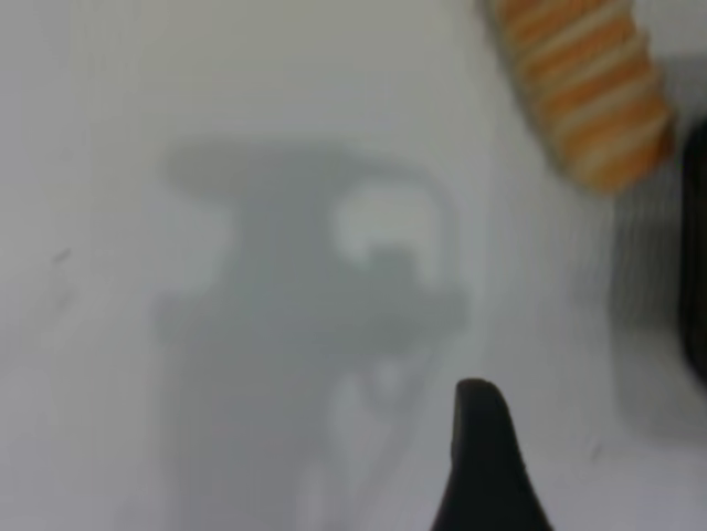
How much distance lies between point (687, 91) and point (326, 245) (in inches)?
8.02

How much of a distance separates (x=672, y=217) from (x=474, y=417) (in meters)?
0.290

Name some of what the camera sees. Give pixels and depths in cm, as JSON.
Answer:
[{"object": "bread", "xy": [580, 89], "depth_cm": 31.1}]

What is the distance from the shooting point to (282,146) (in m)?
0.338

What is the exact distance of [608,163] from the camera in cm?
31.7

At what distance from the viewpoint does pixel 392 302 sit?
34.8 cm

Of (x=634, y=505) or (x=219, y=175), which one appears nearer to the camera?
(x=219, y=175)

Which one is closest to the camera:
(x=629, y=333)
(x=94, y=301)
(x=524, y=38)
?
(x=524, y=38)

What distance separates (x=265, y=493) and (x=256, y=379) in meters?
0.059

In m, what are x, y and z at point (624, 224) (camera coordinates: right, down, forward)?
(0.138, -0.026, 0.357)

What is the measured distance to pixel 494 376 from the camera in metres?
0.357

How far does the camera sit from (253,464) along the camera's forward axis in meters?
0.347

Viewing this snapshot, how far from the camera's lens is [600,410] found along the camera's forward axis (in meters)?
0.363

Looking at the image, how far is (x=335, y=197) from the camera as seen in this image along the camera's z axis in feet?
1.121

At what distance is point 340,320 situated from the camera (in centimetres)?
34.6

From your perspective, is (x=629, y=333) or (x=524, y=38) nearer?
(x=524, y=38)

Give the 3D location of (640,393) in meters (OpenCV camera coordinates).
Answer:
(0.149, 0.064, 0.365)

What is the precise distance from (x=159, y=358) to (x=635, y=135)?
25.2cm
